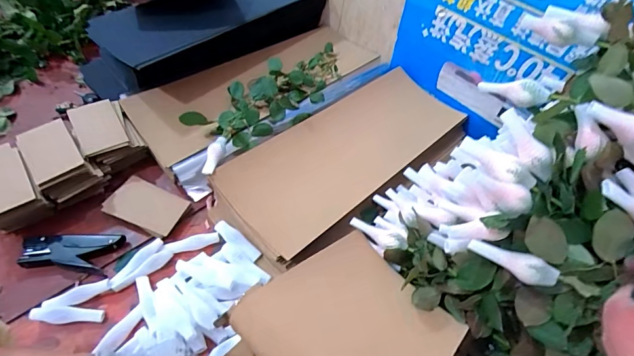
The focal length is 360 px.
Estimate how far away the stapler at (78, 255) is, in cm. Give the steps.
Edges: (22, 243), (125, 243)
True span ≈ 17.4 cm
Span in pixels = 125 - 22 = 103 px
Distance = focal length × true span / span in pixels = 360 × 17.4 / 103 = 60.8 cm
